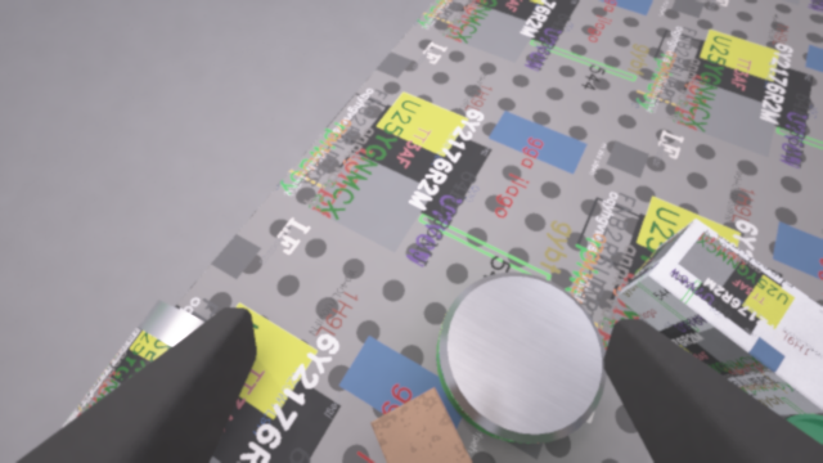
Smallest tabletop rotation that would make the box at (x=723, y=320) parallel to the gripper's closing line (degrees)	45°
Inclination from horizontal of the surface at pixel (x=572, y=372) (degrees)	0°
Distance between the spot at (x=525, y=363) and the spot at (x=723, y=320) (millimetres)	104 mm
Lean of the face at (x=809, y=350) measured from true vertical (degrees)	90°
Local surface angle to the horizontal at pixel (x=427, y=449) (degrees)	0°
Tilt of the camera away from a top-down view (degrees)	27°
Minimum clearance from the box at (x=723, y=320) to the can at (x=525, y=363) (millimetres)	38 mm
